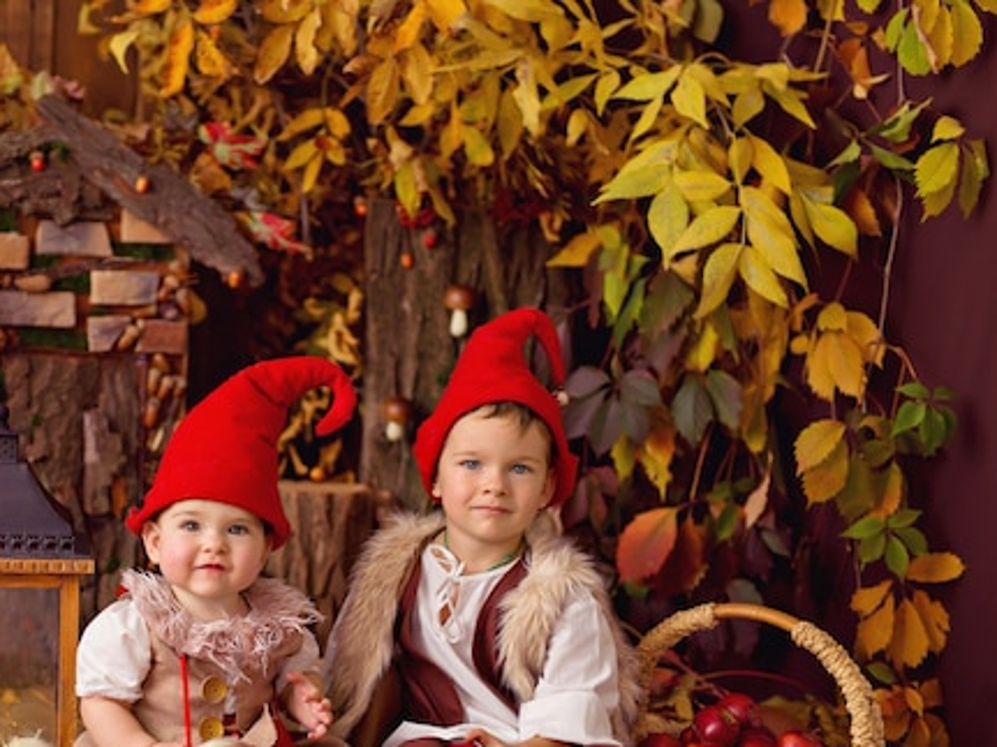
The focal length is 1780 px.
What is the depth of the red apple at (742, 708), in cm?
269.3
